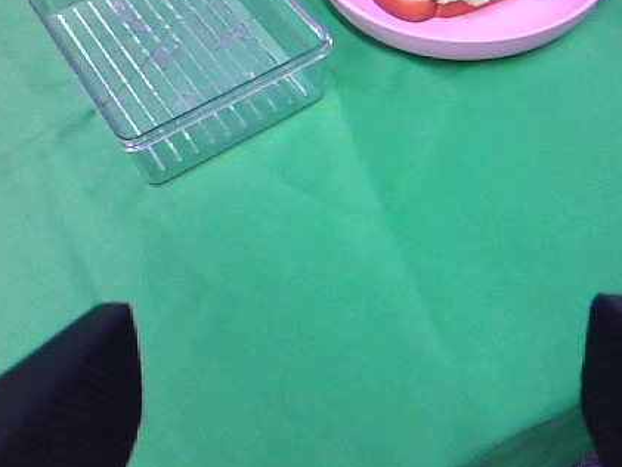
### How far is the spot at pixel <228, 154> to the tray at <170, 43>? Tell me briefly.
10.4 centimeters

### How far is the spot at pixel <30, 315> to the spot at pixel <534, 405>? Tell me briefly.
25.8 centimeters

### How far is the spot at pixel <474, 361> to the spot at pixel <405, 376>? Tell me briefly.
3.5 centimeters

### How far is the spot at pixel <381, 442> to the plate at <480, 43>? Tell me briefly.
24.1 centimeters

### How far away does the plate at <480, 43> sit from the point where this was shot? Tell me briefly.
I'd say 43.6 centimeters.

